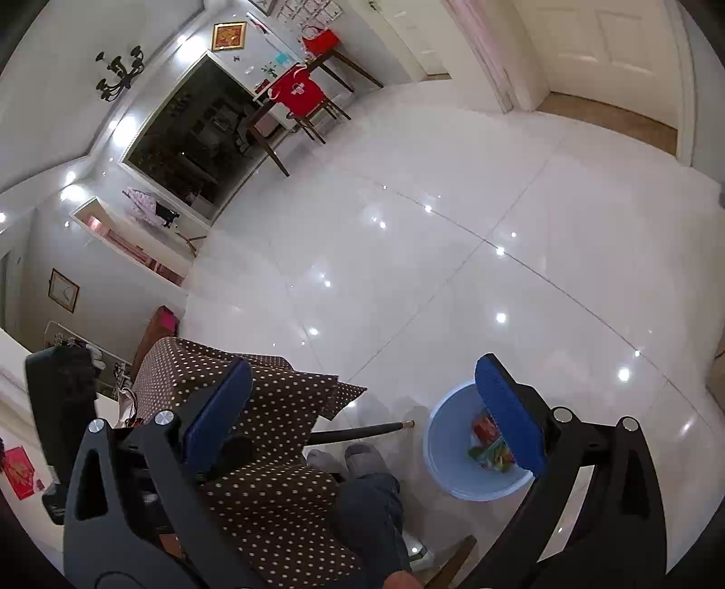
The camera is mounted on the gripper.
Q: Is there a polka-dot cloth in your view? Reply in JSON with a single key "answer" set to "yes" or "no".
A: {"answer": "yes"}
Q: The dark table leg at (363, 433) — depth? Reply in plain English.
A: About 0.6 m from the camera.
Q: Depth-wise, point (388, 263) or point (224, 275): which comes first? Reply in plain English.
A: Point (388, 263) is nearer.
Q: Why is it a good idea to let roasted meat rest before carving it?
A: Resting lets the meat hold on to more of its juices when it is cut.
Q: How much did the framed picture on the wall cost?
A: Can't tell from the photo.
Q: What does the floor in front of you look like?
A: It is a shiny, pale tiled floor that reflects the ceiling lights.
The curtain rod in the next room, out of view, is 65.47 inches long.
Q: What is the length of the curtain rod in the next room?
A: The curtain rod in the next room is 65.47 inches long.
